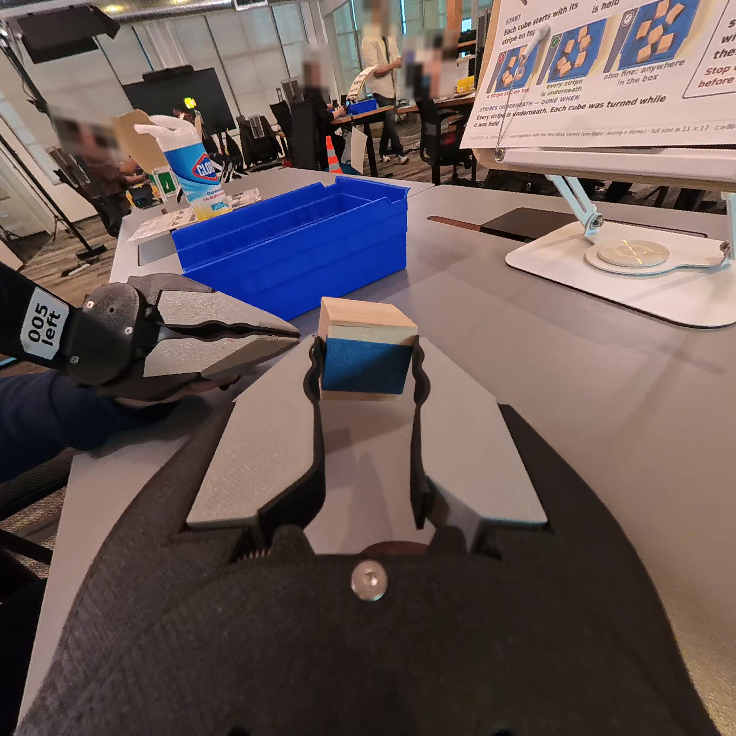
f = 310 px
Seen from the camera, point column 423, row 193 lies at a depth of twenty-eight inches.
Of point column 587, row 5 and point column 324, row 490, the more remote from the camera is point column 587, row 5.
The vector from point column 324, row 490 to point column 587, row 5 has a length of fifteen inches.
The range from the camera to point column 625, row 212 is eighteen inches.
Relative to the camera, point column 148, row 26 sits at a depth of one hundred ninety-six inches.
